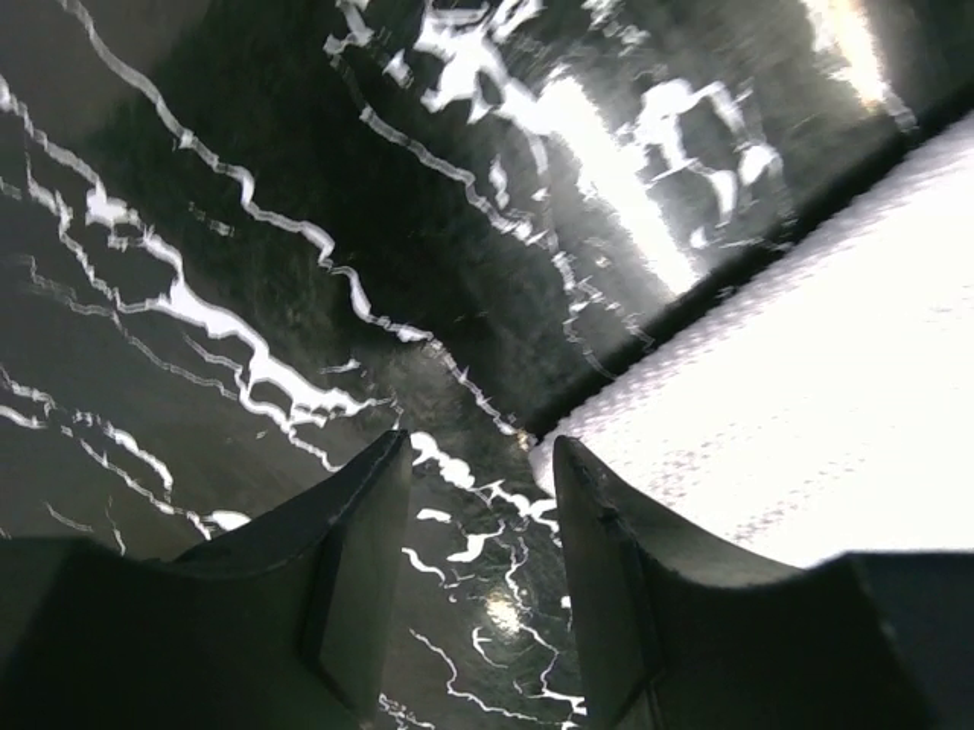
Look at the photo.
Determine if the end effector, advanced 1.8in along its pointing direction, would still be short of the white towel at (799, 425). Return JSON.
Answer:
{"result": false}
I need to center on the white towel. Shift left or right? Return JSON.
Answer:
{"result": "right"}
